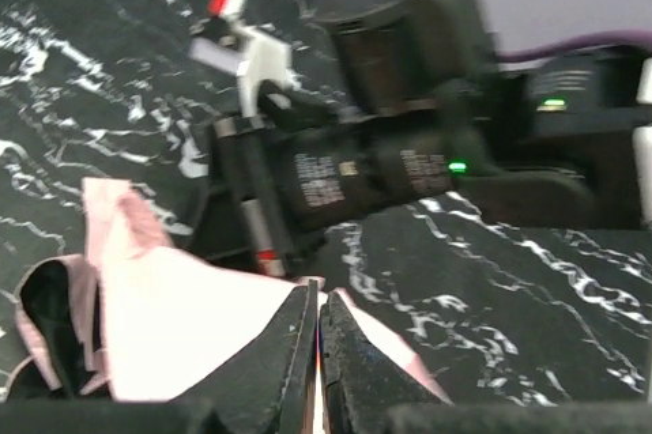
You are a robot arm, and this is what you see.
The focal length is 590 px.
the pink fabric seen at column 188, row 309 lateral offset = left 5.9 cm
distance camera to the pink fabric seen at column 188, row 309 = 26.7 cm
